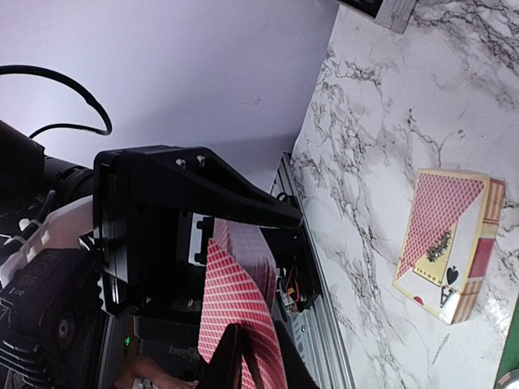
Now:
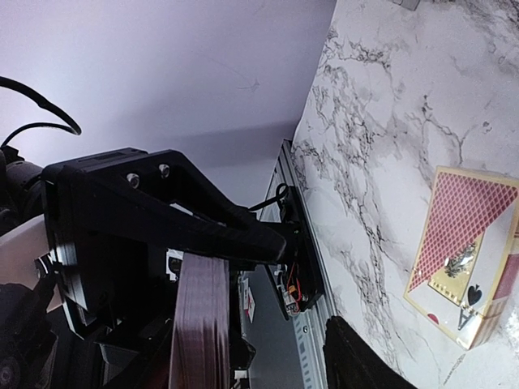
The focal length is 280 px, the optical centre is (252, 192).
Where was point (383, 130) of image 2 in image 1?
[374, 141]
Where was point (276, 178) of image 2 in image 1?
[276, 189]
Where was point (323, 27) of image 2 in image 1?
[321, 47]
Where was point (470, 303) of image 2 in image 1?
[449, 282]
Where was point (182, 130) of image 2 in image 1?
[187, 142]
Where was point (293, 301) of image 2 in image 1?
[291, 301]
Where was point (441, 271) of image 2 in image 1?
[423, 257]
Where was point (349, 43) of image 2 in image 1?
[345, 62]
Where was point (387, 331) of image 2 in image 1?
[379, 321]
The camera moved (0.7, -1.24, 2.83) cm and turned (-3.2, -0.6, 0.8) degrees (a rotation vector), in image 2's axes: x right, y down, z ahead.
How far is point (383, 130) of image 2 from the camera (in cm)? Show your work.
Same point in image 1: (374, 141)
Lens distortion: too large to triangulate
Depth ≈ 23.3 cm
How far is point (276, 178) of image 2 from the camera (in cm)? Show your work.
Same point in image 1: (276, 189)
Lens distortion: small
With the camera's turn undone = (276, 189) rotated by (3.2, 0.6, -0.8) degrees = (279, 173)
Parallax in y = 173 − 178 = -5 px, too small to triangulate
Depth ≈ 57.1 cm
